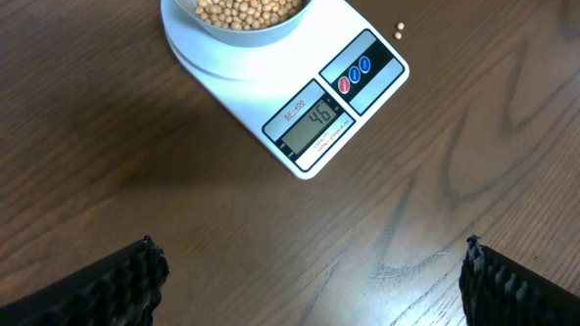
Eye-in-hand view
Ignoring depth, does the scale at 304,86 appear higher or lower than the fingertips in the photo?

higher

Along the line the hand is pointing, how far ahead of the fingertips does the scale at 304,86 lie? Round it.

21 cm

